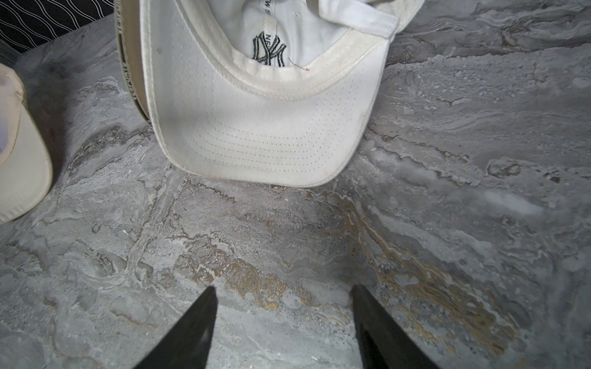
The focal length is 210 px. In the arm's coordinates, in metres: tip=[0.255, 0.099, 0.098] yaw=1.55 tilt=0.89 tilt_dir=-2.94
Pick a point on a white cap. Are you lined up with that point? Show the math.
White cap: pixel (255, 128)
Going straight down, the gripper lands at: (316, 286)
Error right in the image ≈ -0.045 m
Error up in the image ≈ 0.128 m
Image right, in the arm's axes = (cos(yaw), sin(yaw)) = (cos(1.55), sin(1.55)) = (0.021, 1.000)
Image up, in the arm's axes = (-sin(yaw), cos(yaw)) = (-1.000, 0.021)
Move = error right · image right + error up · image up = -0.045 · (0.021, 1.000) + 0.128 · (-1.000, 0.021) = (-0.129, -0.042) m
Goal = tip + move = (0.255, 0.099) + (-0.129, -0.042) = (0.126, 0.057) m
Distance to move = √((-0.129)² + (-0.042)²) = 0.136 m
Lined up (within 0.02 m)? 0.136 ≥ 0.02, so no
